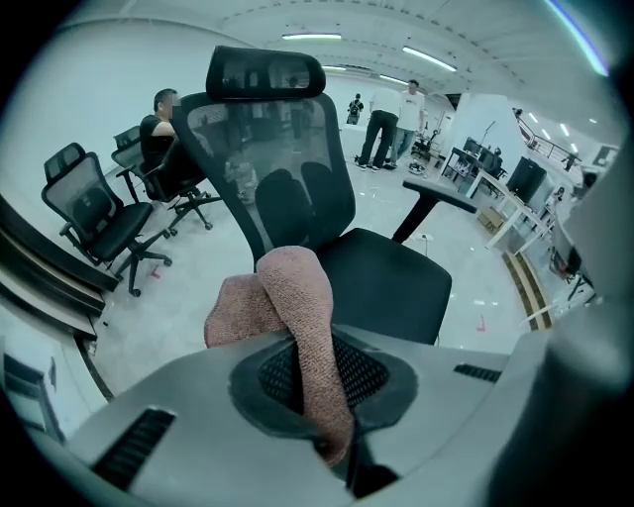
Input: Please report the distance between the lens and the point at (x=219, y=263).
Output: It's about 1029 mm away.
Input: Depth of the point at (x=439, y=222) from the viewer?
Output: It's about 1559 mm away.
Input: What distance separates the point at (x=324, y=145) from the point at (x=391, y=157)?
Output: It comes to 2977 mm.
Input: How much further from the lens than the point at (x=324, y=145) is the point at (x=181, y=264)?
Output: Roughly 518 mm farther from the camera.
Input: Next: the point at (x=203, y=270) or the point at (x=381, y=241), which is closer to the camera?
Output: The point at (x=381, y=241) is in front.
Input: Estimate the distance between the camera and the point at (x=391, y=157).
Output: Estimated at 2536 mm.
